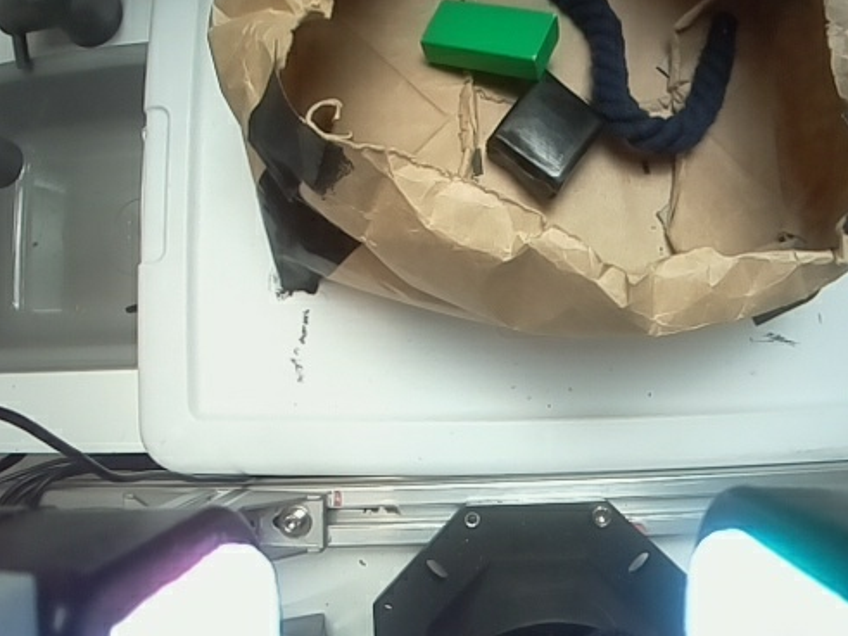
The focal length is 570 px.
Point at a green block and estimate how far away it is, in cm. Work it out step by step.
Pixel: (487, 38)
Edge pixels: (483, 74), (494, 6)
Apparent span = sqrt((494 - 483)^2 + (74 - 6)^2) = 69 px
True span ≈ 3.3 cm
Distance = focal length * true span / apparent span = 570 * 3.3 / 69 = 27.3 cm
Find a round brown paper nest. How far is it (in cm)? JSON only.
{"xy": [508, 272], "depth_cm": 17.9}
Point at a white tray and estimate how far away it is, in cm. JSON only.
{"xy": [543, 386], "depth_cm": 28.4}
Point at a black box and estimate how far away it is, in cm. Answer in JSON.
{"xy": [546, 140], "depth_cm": 27.0}
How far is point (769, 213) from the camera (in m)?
0.285
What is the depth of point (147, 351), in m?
0.292
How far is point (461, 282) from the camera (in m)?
0.190
